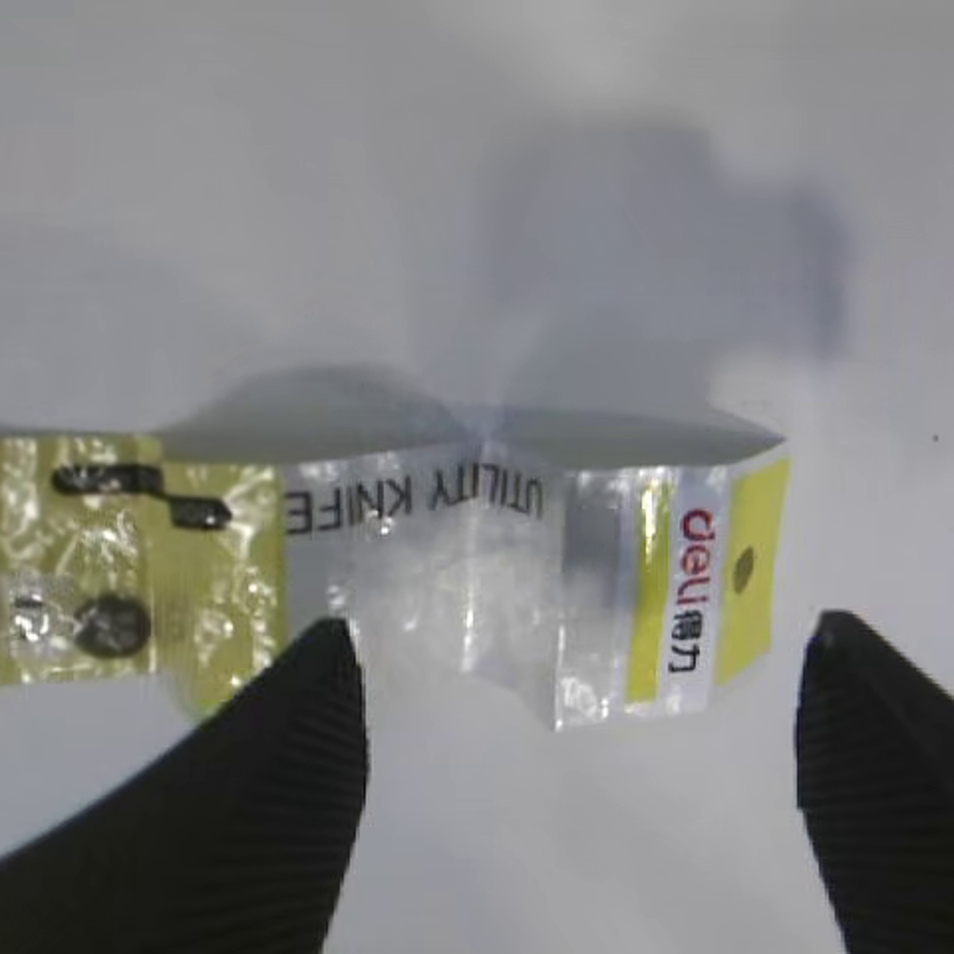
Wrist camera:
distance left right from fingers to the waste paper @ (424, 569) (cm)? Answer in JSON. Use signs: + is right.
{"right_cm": -2.3}
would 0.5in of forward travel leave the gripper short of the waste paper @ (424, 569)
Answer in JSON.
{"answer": true}
